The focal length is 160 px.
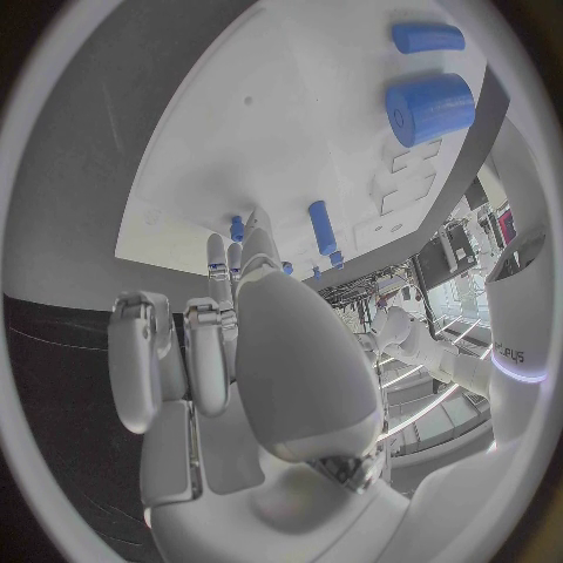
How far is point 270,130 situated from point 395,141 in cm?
10.6

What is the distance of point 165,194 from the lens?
9.1 cm

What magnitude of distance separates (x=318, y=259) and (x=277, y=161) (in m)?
0.215

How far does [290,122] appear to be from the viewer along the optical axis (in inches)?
2.98

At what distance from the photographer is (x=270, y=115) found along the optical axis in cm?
7.0

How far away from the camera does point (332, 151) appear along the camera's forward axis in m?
0.099

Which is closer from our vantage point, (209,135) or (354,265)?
(209,135)

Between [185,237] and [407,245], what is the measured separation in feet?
1.846

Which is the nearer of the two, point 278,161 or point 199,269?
point 278,161

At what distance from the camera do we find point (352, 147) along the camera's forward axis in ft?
0.315

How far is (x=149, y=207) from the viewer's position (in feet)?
0.322

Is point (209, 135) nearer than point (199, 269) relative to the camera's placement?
Yes

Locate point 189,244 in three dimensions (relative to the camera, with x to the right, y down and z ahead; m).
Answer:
(-0.096, -0.032, 0.158)

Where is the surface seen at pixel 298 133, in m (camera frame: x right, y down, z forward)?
(0.014, -0.075, 0.082)

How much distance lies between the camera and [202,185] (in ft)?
0.321

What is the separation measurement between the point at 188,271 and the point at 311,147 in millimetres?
210

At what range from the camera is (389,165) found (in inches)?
3.99

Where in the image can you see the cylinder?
[429,109]
